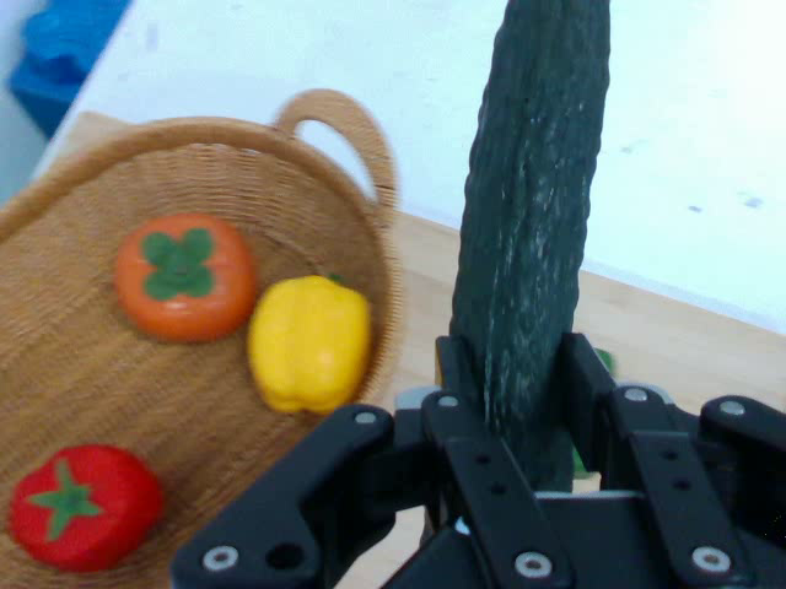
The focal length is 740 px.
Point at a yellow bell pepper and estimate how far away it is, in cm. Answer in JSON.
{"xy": [310, 341], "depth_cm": 44.4}
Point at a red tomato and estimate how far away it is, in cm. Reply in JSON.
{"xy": [75, 506], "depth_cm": 41.6}
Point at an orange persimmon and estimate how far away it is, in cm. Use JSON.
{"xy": [186, 279], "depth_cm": 46.7}
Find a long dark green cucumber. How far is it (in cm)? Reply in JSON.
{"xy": [534, 220], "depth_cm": 17.7}
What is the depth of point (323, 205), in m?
0.520
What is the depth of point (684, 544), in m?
0.099
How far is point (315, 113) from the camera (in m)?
0.472
